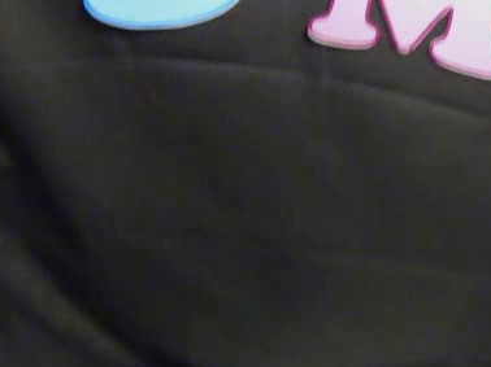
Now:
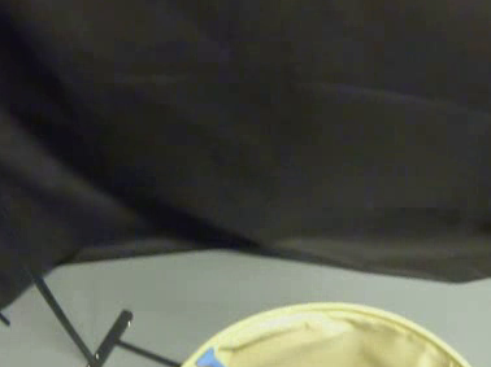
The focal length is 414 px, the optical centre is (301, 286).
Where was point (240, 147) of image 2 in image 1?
[242, 307]
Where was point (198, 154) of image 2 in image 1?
[202, 311]
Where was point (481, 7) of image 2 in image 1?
[466, 171]
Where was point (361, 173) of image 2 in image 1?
[353, 333]
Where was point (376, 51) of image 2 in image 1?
[369, 222]
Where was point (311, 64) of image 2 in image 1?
[310, 234]
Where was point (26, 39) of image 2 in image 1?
[52, 179]
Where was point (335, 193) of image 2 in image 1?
[329, 351]
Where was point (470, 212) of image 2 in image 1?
[457, 362]
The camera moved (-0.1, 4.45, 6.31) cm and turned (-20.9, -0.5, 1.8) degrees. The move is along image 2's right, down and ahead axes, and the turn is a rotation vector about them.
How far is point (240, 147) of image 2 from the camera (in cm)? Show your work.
Same point in image 1: (242, 307)
Lens distortion: too large to triangulate
Estimated depth: about 67.9 cm
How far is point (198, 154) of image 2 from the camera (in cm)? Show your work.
Same point in image 1: (202, 311)
Lens distortion: too large to triangulate
Estimated depth: about 68.4 cm
